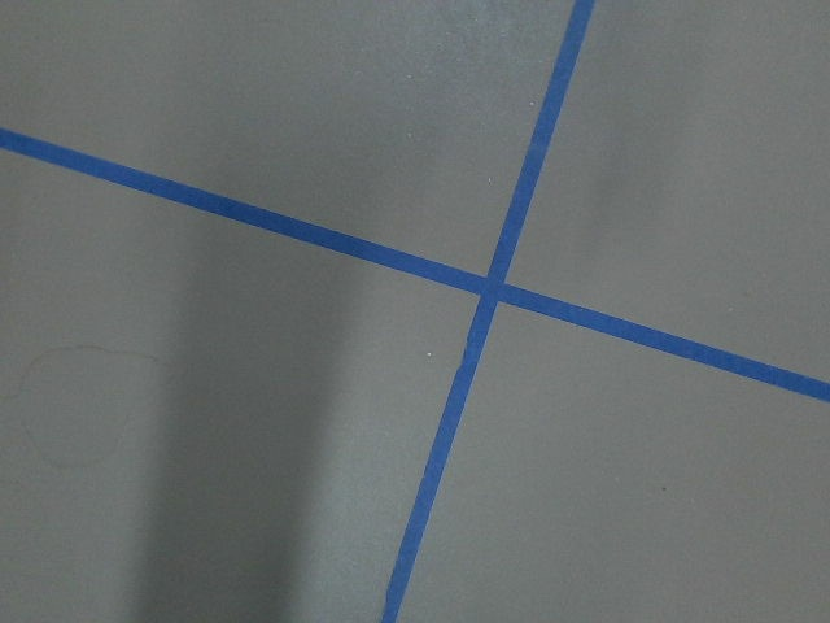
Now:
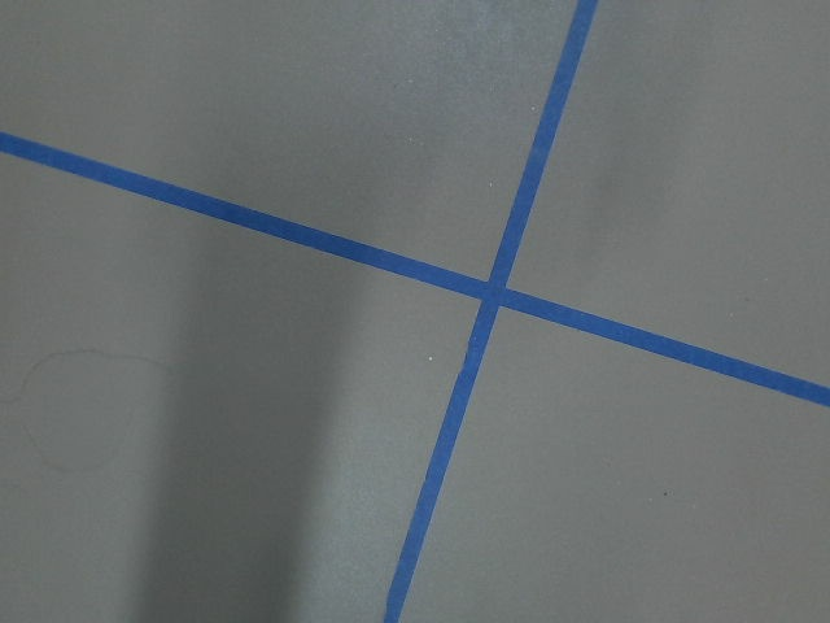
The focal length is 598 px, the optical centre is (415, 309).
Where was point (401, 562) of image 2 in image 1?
[400, 557]
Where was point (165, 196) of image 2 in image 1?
[163, 192]
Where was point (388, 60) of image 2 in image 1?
[386, 55]
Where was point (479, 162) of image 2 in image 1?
[477, 158]
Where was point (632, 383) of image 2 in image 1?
[630, 378]
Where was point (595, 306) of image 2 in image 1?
[594, 302]
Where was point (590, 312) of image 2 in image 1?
[589, 307]
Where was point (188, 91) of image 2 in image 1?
[186, 86]
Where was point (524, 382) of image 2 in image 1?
[523, 377]
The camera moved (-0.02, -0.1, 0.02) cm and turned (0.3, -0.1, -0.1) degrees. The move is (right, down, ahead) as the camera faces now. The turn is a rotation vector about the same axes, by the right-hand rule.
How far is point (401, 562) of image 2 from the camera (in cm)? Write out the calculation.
In image 1: (400, 557)
Lens distortion: small
Corrected for the turn = (400, 557) rotated by (-0.3, 0.1, 0.1) degrees = (401, 561)
Parallax in y = 561 - 562 = -1 px, too small to triangulate
Estimated depth ≈ 34.1 cm
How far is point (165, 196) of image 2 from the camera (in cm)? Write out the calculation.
In image 1: (163, 192)
Lens distortion: small
Corrected for the turn = (163, 192) rotated by (-0.3, 0.1, 0.1) degrees = (165, 195)
Parallax in y = 195 - 196 = -1 px, too small to triangulate
Estimated depth ≈ 32.3 cm
